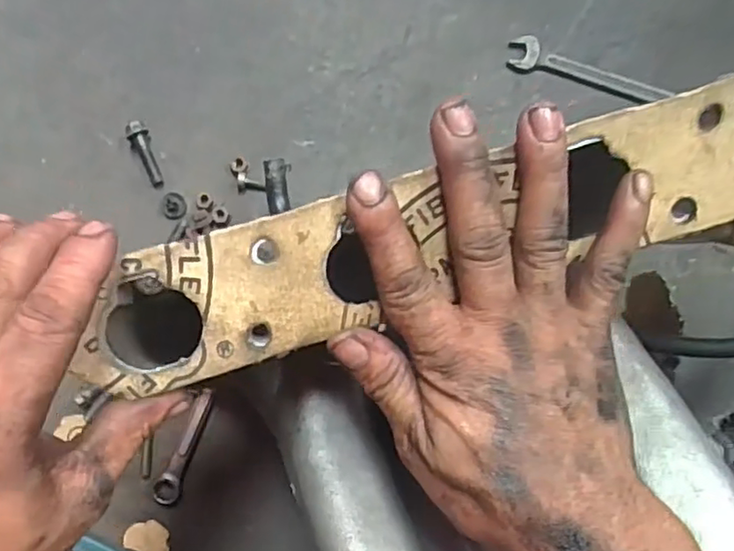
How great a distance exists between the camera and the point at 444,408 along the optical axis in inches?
9.75

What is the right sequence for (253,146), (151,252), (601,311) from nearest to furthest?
(151,252) < (601,311) < (253,146)

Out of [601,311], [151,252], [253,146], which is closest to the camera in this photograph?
[151,252]

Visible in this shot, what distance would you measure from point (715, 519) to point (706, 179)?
155 millimetres

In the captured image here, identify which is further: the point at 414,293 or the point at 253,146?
the point at 253,146

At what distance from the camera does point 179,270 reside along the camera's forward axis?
0.242m

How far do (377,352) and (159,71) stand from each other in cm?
36.4

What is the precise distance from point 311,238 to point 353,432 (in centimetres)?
13.2

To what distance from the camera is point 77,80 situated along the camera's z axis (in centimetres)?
51.0

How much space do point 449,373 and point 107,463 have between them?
0.451ft

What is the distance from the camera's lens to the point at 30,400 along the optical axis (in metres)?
0.187

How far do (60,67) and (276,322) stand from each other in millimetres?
377

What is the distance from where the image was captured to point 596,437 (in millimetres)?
251

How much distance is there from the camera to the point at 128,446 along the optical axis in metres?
0.230

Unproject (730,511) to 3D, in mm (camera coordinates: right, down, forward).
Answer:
(168, 113, 301)

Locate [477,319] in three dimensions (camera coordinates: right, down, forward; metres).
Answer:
(0.043, 0.020, 0.258)

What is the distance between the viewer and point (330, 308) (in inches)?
10.26

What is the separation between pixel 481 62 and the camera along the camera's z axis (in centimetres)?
51.8

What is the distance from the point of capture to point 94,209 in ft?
1.644

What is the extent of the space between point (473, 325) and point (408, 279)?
33mm

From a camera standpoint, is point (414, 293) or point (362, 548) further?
point (362, 548)

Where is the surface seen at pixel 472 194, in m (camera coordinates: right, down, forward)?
(0.037, -0.028, 0.248)
